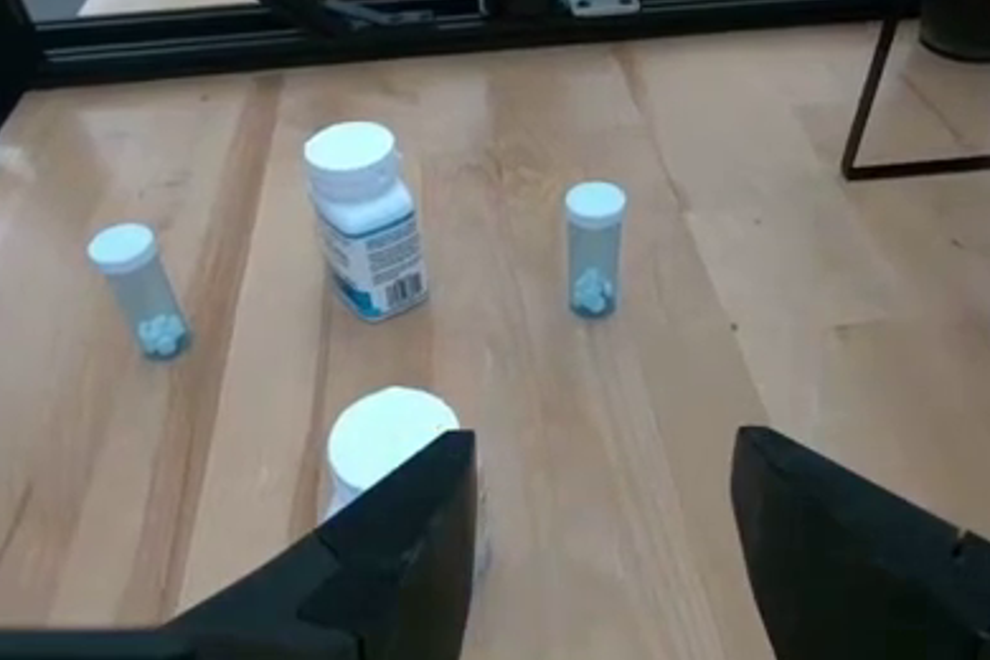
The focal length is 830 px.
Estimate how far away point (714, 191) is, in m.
0.46
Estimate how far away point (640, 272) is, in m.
0.42
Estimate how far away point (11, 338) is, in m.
0.40
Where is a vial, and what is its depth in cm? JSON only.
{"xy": [123, 250], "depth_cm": 34.5}
